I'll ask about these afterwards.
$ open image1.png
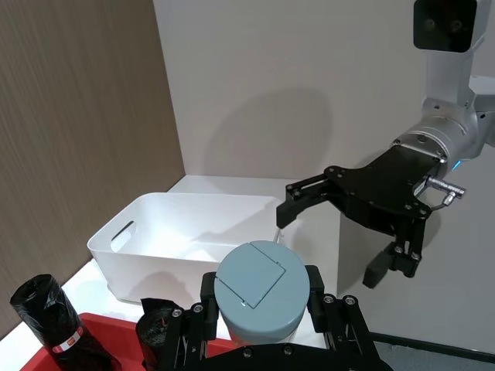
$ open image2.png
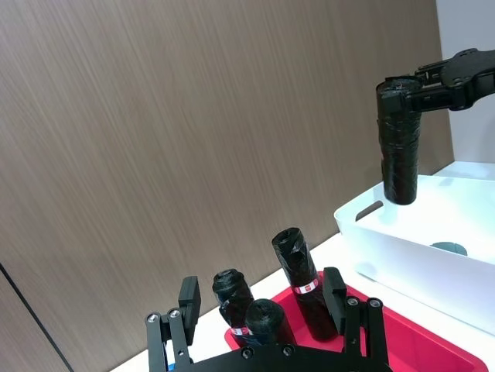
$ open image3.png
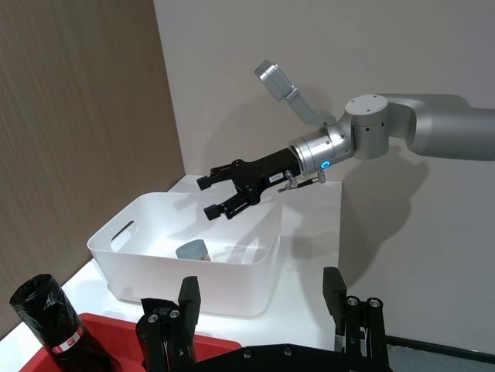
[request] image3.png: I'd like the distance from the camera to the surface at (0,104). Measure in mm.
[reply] 453 millimeters.
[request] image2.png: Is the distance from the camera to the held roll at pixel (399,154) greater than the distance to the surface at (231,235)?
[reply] No.
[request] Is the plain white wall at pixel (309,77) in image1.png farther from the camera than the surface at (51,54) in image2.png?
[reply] Yes.
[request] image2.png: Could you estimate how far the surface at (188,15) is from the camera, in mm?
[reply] 492 millimeters.
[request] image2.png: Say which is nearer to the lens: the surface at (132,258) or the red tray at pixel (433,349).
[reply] The red tray at pixel (433,349).
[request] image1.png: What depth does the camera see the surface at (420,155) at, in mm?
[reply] 276 millimeters.
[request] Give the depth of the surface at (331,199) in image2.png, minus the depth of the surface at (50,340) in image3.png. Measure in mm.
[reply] 342 millimeters.
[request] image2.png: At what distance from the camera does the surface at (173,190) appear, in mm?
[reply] 519 millimeters.
